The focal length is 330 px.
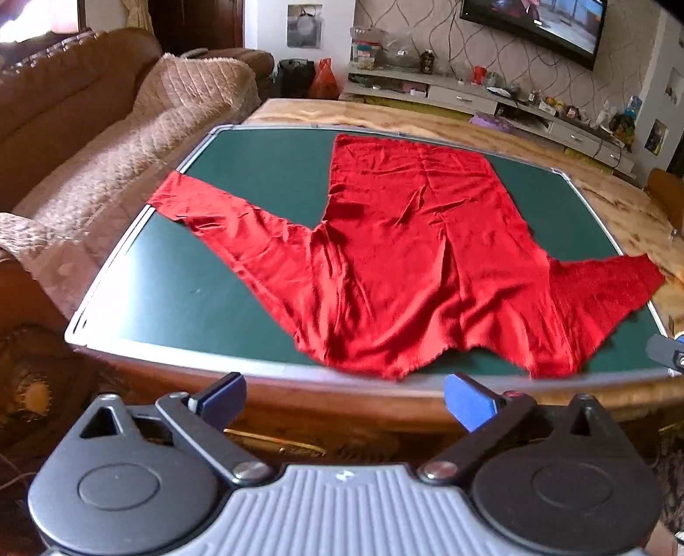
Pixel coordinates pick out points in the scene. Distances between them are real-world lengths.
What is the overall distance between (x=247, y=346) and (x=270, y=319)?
0.04 meters

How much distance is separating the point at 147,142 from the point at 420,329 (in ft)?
3.44

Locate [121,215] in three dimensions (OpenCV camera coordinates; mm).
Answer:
(-577, -172, 700)

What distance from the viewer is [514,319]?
345 mm

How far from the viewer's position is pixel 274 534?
1.56 inches

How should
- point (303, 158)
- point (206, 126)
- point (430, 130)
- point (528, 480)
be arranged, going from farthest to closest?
1. point (206, 126)
2. point (430, 130)
3. point (303, 158)
4. point (528, 480)

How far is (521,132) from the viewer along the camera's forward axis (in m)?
1.91

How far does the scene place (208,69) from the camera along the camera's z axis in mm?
1146

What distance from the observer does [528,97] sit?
186.1 centimetres

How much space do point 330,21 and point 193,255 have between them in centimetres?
222.4

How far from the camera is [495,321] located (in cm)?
34.4

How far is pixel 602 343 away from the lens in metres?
0.33

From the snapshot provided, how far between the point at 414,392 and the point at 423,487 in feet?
0.82

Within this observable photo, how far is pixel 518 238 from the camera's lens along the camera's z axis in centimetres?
45.7

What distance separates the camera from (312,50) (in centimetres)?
191.6

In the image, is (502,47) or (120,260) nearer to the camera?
(120,260)

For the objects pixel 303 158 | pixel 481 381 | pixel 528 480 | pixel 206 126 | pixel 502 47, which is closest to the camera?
pixel 528 480

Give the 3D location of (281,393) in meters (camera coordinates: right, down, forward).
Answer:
(-0.059, 0.111, 0.298)

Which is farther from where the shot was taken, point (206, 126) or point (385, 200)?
point (206, 126)

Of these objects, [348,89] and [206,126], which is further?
[348,89]

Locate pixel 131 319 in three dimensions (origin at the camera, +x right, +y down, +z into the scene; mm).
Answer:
(-240, 44, 314)

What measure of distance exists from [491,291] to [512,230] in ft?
0.54

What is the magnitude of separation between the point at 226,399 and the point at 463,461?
0.09 meters
